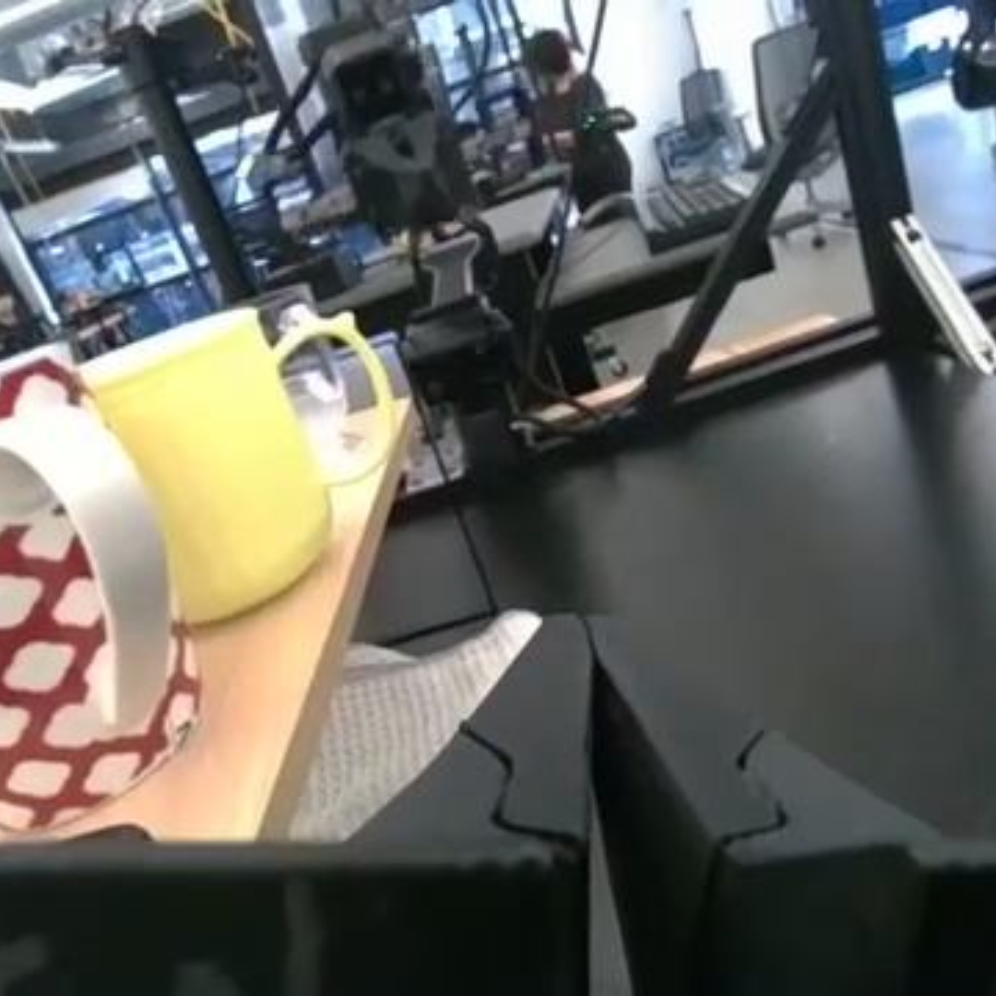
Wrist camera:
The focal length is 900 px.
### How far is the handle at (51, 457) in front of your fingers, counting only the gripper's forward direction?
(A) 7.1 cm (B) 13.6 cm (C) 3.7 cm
A

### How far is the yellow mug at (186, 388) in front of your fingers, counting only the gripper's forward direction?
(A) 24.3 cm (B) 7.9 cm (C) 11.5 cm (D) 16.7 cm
D

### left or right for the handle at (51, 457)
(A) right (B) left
B

